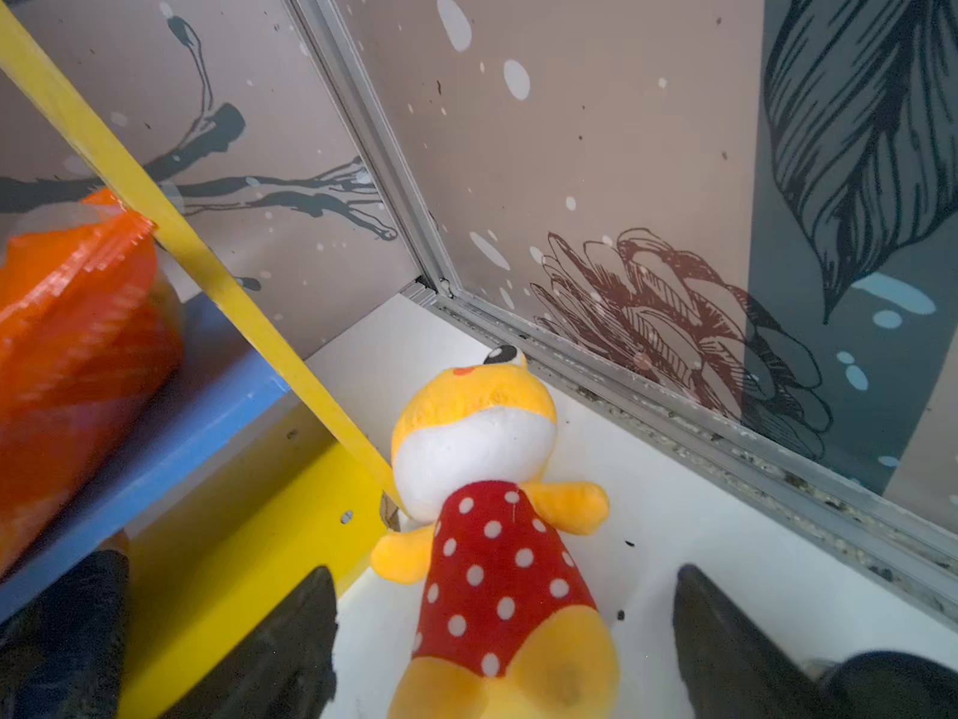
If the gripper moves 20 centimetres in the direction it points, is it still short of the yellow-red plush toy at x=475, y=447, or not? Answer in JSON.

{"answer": false}

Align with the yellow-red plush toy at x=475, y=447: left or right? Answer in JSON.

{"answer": "left"}

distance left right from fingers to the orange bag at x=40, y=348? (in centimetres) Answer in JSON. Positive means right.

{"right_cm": -15.2}

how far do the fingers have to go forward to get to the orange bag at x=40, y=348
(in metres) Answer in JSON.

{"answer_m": 0.059}

